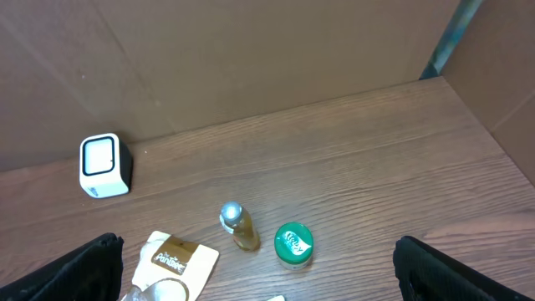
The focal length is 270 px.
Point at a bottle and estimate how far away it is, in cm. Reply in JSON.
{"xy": [236, 226], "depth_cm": 42.2}
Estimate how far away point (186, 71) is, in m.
0.562
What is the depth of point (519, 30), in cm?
49.7
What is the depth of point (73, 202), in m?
0.628
